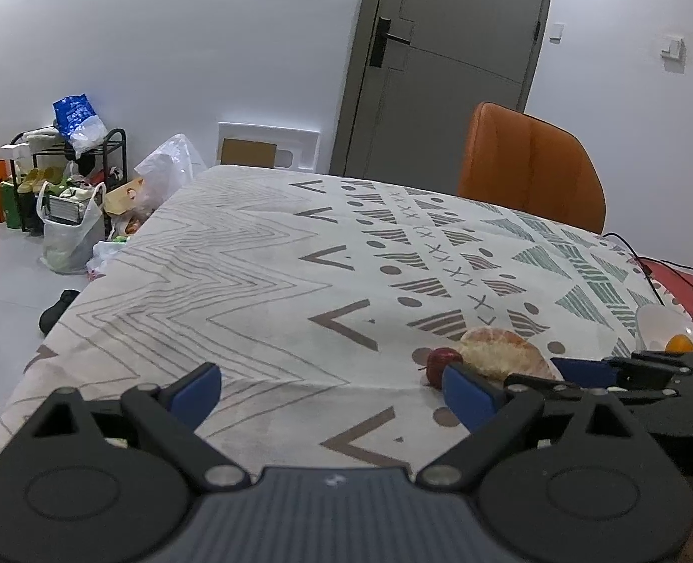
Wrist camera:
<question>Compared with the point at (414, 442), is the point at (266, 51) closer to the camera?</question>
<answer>Nope</answer>
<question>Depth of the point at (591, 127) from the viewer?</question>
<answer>112.7 centimeters</answer>
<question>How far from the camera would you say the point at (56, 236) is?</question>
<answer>117.9 centimeters</answer>
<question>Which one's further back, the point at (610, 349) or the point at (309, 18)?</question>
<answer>The point at (309, 18)</answer>
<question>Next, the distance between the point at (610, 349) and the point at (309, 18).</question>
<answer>158.8 centimeters</answer>
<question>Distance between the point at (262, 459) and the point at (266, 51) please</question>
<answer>161.8 centimeters</answer>
